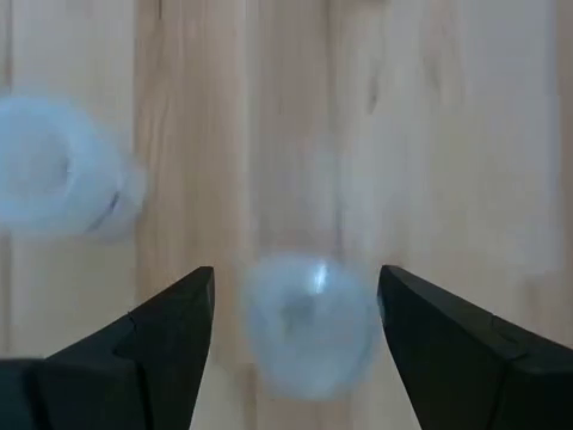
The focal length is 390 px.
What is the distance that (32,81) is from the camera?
0.446 ft

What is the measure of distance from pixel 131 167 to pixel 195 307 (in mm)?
80

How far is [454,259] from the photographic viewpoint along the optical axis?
0.537 ft

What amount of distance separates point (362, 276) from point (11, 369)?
0.135 m

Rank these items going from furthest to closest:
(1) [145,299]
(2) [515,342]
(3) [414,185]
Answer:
1. (3) [414,185]
2. (1) [145,299]
3. (2) [515,342]

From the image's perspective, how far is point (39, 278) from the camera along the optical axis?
0.441 feet

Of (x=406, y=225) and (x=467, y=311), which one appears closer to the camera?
(x=467, y=311)

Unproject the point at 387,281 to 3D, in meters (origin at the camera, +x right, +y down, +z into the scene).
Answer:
(0.026, 0.017, 0.102)

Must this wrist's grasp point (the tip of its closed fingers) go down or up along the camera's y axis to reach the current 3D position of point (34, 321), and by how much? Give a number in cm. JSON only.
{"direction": "down", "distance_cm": 1.9}

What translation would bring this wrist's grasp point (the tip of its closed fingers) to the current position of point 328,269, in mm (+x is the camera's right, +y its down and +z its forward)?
(12, 2, 44)

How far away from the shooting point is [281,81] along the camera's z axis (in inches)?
6.02

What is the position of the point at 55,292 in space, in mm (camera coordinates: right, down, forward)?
(-84, 28, 135)

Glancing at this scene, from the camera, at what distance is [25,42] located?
0.446ft

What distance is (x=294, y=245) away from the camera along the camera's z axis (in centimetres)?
15.2

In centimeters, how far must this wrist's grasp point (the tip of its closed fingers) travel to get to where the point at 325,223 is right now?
4.9

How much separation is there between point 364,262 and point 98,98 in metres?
0.120

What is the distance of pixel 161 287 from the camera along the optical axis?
0.466 ft

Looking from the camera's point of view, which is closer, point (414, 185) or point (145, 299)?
point (145, 299)

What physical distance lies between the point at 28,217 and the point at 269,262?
0.285 feet

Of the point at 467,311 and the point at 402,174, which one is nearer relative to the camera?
the point at 467,311

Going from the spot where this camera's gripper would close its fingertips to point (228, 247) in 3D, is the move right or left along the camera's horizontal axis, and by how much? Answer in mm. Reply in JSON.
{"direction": "left", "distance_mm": 26}

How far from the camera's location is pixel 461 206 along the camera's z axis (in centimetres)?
16.5

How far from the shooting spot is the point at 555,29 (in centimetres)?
17.6

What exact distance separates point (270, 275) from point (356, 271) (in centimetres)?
3.5

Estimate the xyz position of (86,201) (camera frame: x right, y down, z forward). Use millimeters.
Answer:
(-46, -3, 87)

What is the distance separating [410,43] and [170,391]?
0.157 meters

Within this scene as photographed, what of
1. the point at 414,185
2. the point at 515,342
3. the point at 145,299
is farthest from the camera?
the point at 414,185
